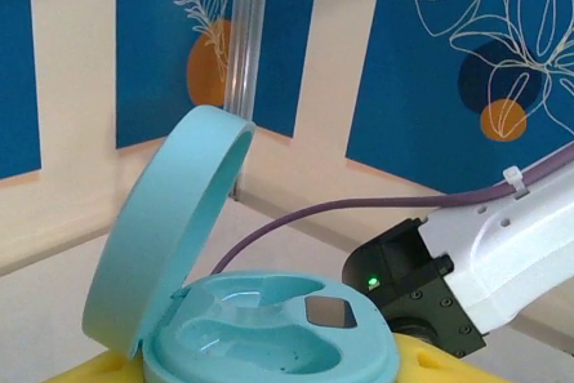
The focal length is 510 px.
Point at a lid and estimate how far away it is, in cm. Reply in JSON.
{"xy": [168, 216], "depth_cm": 7.1}
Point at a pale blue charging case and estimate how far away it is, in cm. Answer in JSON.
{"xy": [271, 366], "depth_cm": 7.4}
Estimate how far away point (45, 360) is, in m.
0.549
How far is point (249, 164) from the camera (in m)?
1.017
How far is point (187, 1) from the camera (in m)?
0.804
